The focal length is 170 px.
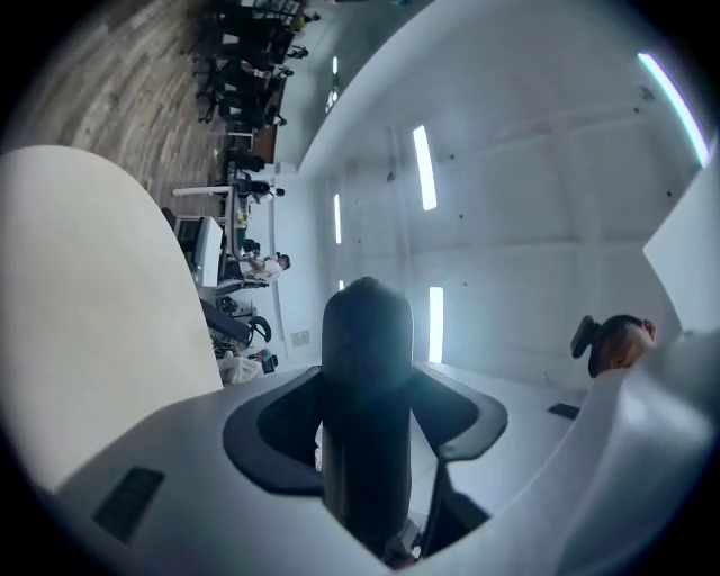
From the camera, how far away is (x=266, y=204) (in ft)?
13.345

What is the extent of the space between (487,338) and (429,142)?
9.642ft

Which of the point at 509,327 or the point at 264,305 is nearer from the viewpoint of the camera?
the point at 509,327

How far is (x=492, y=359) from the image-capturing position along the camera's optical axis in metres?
2.133

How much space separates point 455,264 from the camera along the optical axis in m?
2.558

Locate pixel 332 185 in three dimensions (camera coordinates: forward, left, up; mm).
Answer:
(4822, 908, 3055)

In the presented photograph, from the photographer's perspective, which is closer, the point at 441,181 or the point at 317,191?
the point at 441,181

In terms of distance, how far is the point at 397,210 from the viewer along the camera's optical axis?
3.194 meters

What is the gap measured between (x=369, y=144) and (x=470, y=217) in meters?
2.949

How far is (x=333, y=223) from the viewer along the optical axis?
4.916 m

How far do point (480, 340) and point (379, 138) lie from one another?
4.554 meters

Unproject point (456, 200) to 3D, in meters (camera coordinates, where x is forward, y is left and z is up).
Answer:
(2.390, -1.535, 1.335)

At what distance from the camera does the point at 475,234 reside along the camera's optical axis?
7.360 feet

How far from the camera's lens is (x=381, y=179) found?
3.393 metres

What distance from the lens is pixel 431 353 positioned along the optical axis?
2.072m

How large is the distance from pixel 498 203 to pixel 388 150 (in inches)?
95.94

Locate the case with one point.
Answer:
(367,338)
